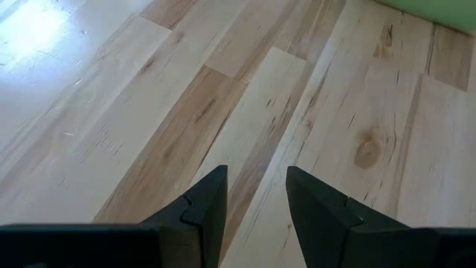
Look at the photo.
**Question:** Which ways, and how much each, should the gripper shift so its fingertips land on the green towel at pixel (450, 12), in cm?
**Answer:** right: 19.4, up: 8.9, forward: 16.3

